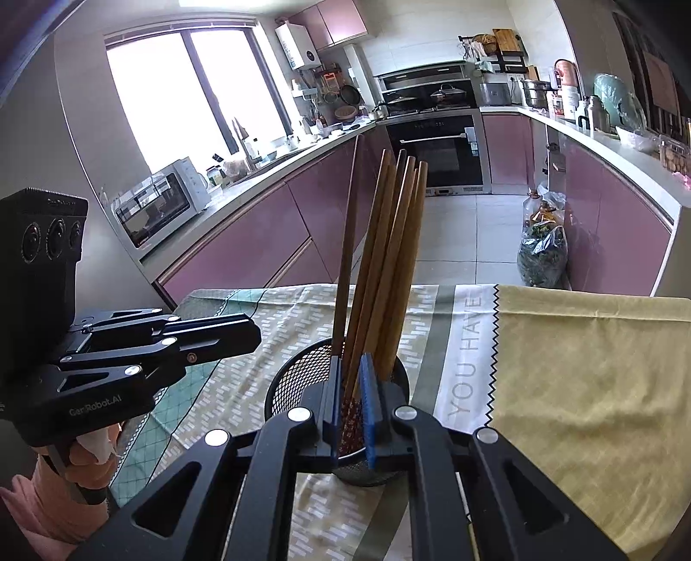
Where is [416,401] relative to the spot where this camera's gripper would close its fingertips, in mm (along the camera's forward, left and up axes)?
(94, -62, -58)

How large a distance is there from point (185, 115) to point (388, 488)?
198.2 cm

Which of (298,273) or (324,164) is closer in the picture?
(298,273)

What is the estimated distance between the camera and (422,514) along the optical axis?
0.043 metres

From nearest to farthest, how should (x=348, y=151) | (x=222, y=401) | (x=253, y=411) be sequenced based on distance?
(x=253, y=411)
(x=222, y=401)
(x=348, y=151)

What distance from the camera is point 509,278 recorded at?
49.17 inches

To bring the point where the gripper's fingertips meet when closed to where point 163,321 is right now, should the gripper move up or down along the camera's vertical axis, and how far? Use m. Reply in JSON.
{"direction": "up", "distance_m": 0.023}

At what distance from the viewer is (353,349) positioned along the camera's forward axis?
150 millimetres

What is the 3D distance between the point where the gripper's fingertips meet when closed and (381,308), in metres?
0.036

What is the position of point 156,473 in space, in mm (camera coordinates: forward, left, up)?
(220, 248, -228)

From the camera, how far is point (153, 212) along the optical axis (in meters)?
0.760

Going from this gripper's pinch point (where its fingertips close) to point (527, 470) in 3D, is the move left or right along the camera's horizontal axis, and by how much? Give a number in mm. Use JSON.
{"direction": "right", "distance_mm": 47}

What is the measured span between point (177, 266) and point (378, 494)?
0.808 meters

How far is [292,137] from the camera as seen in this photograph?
1.865 meters

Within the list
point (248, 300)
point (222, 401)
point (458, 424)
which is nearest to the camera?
point (458, 424)

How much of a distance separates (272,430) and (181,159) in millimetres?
1122

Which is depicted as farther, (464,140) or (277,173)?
(464,140)

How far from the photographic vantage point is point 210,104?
4.236 feet

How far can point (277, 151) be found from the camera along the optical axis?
1.688 metres

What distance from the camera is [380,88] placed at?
79.67 inches

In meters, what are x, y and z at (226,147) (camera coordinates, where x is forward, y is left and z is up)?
(1.504, 0.853, 1.066)

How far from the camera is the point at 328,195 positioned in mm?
1447

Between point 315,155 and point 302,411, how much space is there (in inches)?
58.38

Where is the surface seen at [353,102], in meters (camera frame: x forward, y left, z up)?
(2.210, -0.063, 2.037)

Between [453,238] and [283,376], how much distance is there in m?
1.743

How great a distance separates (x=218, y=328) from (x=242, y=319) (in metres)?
0.016

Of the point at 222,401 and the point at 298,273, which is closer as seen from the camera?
the point at 222,401
